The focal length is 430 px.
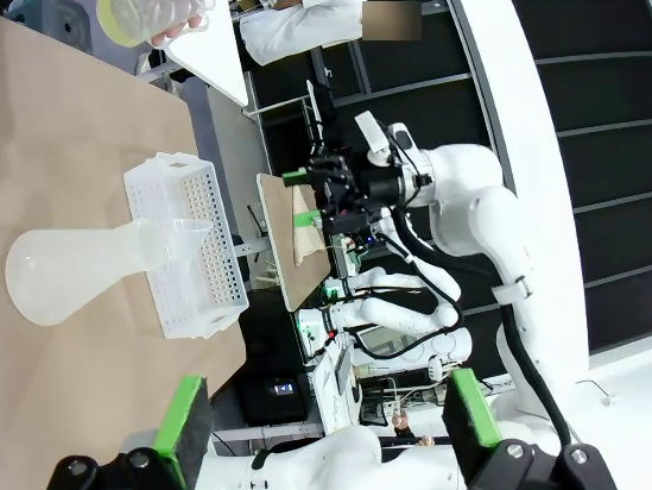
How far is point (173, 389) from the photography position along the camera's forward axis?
0.61 m

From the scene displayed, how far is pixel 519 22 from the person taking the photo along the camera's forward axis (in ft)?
12.78

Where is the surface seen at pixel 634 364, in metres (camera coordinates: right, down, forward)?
(3.369, 1.264, 3.708)

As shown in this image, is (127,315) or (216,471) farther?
(216,471)

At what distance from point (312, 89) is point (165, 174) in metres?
3.63

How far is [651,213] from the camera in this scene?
12.489ft

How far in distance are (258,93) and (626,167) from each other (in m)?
4.23

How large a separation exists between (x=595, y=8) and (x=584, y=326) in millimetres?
3607

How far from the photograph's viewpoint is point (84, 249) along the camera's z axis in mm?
367

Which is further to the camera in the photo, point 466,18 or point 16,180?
point 466,18

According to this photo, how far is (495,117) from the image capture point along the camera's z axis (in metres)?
4.09

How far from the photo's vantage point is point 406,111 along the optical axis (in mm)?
4532

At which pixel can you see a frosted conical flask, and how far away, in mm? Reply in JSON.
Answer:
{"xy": [83, 274], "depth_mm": 366}

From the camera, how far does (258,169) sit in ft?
14.83

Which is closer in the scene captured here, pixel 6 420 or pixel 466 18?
pixel 6 420

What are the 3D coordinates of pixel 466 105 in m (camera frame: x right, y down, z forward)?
(1.522, -1.534, 4.372)

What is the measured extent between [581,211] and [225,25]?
4046 mm

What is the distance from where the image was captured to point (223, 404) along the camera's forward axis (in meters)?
2.52
